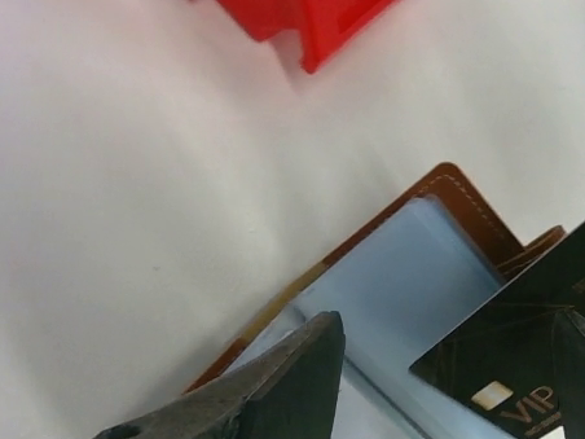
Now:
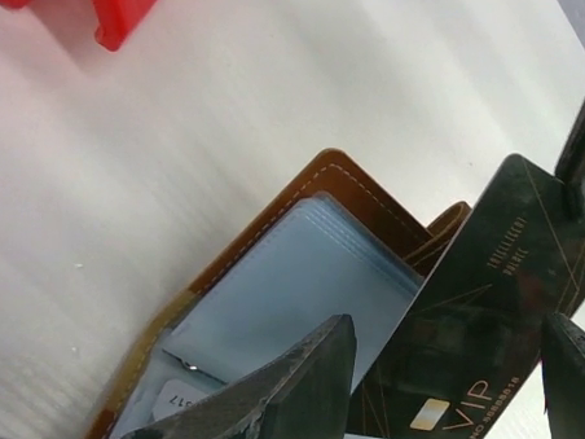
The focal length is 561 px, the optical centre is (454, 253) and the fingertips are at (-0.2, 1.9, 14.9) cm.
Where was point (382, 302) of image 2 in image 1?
[471, 300]
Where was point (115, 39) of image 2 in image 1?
[313, 65]
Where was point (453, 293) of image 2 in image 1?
[529, 302]
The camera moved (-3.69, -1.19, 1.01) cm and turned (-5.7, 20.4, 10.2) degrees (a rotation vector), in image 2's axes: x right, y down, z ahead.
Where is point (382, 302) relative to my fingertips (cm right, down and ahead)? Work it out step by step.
In image 1: (471, 300)
Lens distortion: small
Corrected for the turn = (471, 300) rotated by (5.7, -20.4, -10.2) degrees = (269, 259)
Shift in x = 269 - 382 = -113 px
Pixels from centre = 269 - 454 = -185 px
Depth = (focal length * move right - pixels from centre * move ahead) / shift = (561 * (-3.69) - (-185) * 1.01) / (-113) = (-2070.09 - (-186.85)) / (-113) = -1883.24 / (-113) = 16.7 cm
Right of the camera = (x - centre x) * depth / focal length = (382 - 454) * 16.7 / 561 = -2.1 cm
Down from the camera = (y - centre y) * depth / focal length = (302 - 253) * 16.7 / 561 = 1.5 cm
From the fingertips = (right, down, depth) - fingertips = (-2.1, 1.5, 16.7) - (-0.2, 1.9, 14.9) = (-1.9, -0.4, 1.8) cm
Between the fingers? maybe
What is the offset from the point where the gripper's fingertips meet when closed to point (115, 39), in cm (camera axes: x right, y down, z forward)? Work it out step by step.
In image 1: (313, 65)
Lens distortion: small
Corrected for the turn = (313, 65) rotated by (5.7, -20.4, -10.2) degrees = (9, 12)
Shift in x = 9 - 115 = -106 px
Pixels from centre = 9 - 454 = -445 px
Depth = (focal length * move right - pixels from centre * move ahead) / shift = (561 * (-3.69) - (-445) * 1.01) / (-106) = (-2070.09 - (-449.45)) / (-106) = -1620.64 / (-106) = 15.3 cm
Right of the camera = (x - centre x) * depth / focal length = (115 - 454) * 15.3 / 561 = -9.2 cm
Down from the camera = (y - centre y) * depth / focal length = (39 - 253) * 15.3 / 561 = -5.8 cm
From the fingertips = (right, down, depth) - fingertips = (-9.2, -5.8, 15.3) - (-0.2, 1.9, 14.9) = (-9.0, -7.7, 0.4) cm
Between the fingers? no
